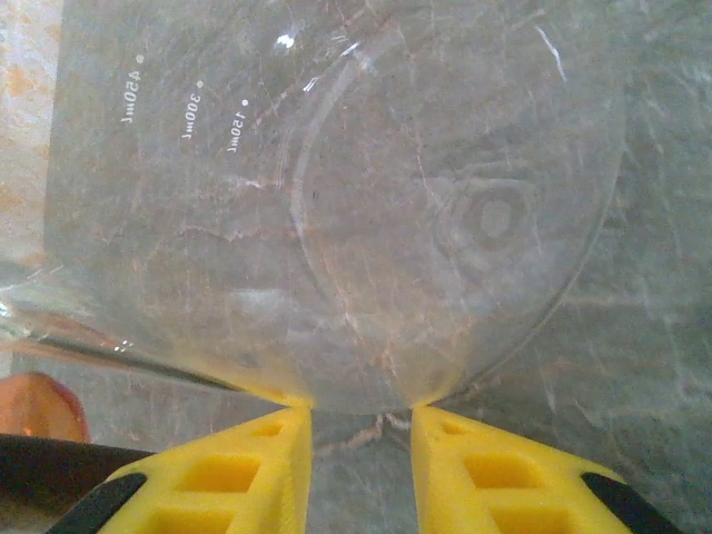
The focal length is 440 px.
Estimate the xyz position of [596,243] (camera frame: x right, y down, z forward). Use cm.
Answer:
(4.8, -0.4, 8.7)

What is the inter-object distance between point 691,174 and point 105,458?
5.14 inches

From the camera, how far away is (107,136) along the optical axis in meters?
0.293

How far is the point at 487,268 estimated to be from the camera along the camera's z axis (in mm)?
102

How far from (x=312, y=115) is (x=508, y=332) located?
3.89 inches

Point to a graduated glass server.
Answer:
(367, 200)

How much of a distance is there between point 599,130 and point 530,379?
0.054 meters

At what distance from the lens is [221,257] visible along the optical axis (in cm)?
18.0

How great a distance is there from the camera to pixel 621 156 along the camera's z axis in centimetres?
8.6

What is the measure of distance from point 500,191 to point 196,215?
0.145 m

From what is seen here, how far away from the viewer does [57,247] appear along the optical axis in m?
0.350

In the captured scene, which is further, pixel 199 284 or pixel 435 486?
pixel 199 284

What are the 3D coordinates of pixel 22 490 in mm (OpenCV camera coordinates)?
(-65, 44, 83)

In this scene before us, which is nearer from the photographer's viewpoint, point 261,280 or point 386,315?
point 386,315

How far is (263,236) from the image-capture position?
16.2 centimetres

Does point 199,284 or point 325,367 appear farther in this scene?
point 199,284

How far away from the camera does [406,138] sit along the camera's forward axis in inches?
4.80

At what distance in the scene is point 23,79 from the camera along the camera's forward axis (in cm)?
46.2
